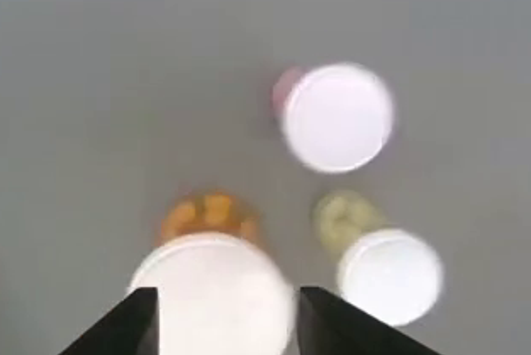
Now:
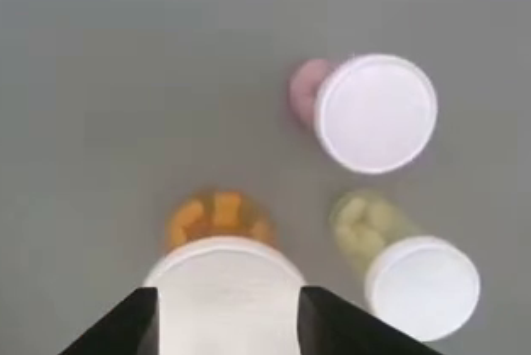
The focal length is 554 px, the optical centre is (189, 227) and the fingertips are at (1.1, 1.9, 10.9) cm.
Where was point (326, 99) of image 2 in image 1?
[292, 105]
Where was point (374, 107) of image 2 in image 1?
[335, 113]
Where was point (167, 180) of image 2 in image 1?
[160, 183]
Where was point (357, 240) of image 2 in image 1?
[338, 235]
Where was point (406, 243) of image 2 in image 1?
[375, 235]
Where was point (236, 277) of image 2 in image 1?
[222, 270]
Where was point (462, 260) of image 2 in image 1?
[427, 251]
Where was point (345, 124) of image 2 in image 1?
[310, 128]
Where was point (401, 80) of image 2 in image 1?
[360, 88]
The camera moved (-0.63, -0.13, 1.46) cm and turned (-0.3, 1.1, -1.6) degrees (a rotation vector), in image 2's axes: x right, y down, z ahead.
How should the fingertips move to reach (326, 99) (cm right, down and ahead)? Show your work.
Match in image 1: (292, 105)
Lens distortion: small
Corrected for the turn = (292, 105) rotated by (0.3, -1.1, 1.6) degrees = (285, 105)
Disparity in x = 285 - 326 = -41 px
Pixels from centre = 285 - 189 = 96 px
Depth = (focal length * move right - pixels from centre * move ahead) / disparity = (554 * (-0.63) - 96 * 1.46) / (-41) = (-349.02 - 140.16) / (-41) = -489.18 / (-41) = 11.9 cm
Right of the camera = (x - centre x) * depth / focal length = (326 - 189) * 11.9 / 554 = 2.9 cm
Down from the camera = (y - centre y) * depth / focal length = (99 - 227) * 11.9 / 554 = -2.7 cm
Offset = (right, down, depth) - fingertips = (2.9, -2.7, 11.9) - (1.1, 1.9, 10.9) = (1.8, -4.6, 1.0) cm
Between the fingers? no
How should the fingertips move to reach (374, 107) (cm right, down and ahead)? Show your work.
Match in image 1: (335, 113)
Lens distortion: small
Corrected for the turn = (335, 113) rotated by (0.3, -1.1, 1.6) degrees = (327, 115)
Disparity in x = 327 - 374 = -47 px
Pixels from centre = 327 - 189 = 138 px
Depth = (focal length * move right - pixels from centre * move ahead) / disparity = (554 * (-0.63) - 138 * 1.46) / (-47) = (-349.02 - 201.48) / (-47) = -550.5 / (-47) = 11.7 cm
Right of the camera = (x - centre x) * depth / focal length = (374 - 189) * 11.7 / 554 = 3.9 cm
Down from the camera = (y - centre y) * depth / focal length = (107 - 227) * 11.7 / 554 = -2.5 cm
Offset = (right, down, depth) - fingertips = (3.9, -2.5, 11.7) - (1.1, 1.9, 10.9) = (2.8, -4.4, 0.8) cm
Between the fingers? no
